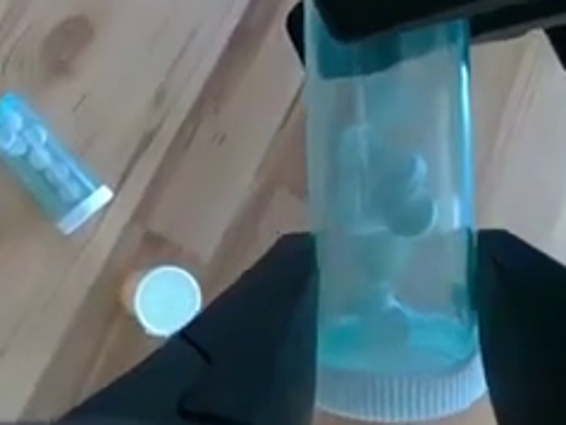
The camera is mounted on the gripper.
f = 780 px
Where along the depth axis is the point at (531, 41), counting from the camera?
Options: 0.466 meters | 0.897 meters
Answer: 0.466 meters
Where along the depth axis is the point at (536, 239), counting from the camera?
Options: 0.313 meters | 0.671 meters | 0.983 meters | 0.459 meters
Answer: 0.459 meters
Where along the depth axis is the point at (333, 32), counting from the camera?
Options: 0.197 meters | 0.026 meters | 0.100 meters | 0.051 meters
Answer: 0.100 meters
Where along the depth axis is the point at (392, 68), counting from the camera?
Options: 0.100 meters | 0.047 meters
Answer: 0.100 meters
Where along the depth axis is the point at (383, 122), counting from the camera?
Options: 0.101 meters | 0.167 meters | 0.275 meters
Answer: 0.101 meters
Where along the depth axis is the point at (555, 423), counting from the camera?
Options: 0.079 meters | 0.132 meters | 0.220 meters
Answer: 0.079 meters
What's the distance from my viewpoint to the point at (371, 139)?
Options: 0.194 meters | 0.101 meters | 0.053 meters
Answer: 0.101 meters
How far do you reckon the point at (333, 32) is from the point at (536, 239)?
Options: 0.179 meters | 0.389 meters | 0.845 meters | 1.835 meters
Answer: 0.389 meters
